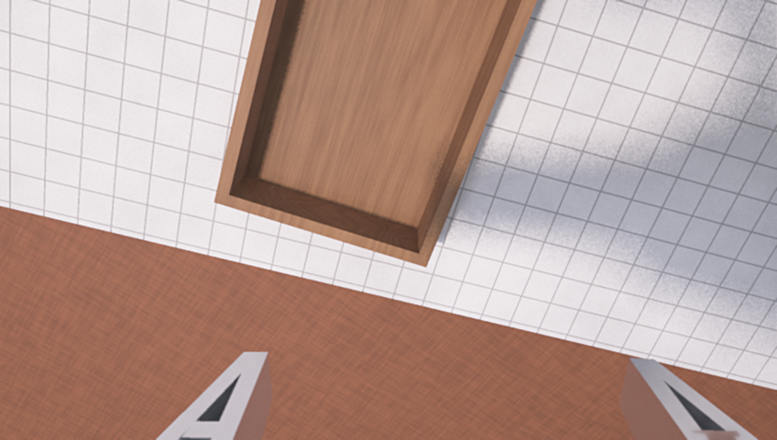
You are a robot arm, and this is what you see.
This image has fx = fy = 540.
(1) Which is in closer range of the fingertips, the surface at column 740, row 181 or the surface at column 356, row 199?
Solution: The closer one is the surface at column 356, row 199.
(2) How should I move — left/right, up/down — so the gripper aims at the tray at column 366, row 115? (in centimetres)
Solution: Adjust 2.1 cm to the left and 1.7 cm up.
(3) Is it an upward or downward move in the gripper's image to point at the surface at column 595, row 16?
Solution: Up in the wrist-cam view.
(4) How far in front of the tool tip does the tray sit along the gripper's axis, ignoring sideways offset? (in centimetres)
Solution: The tray is 13.2 cm ahead.
(5) Operator check: the surface at column 595, row 16 left or right of TCP?
Solution: Right, that's it.
(6) After a 9 cm push forward along its pointing axis, is the end effector still shy of the surface at column 595, row 16? True or false?
Solution: True
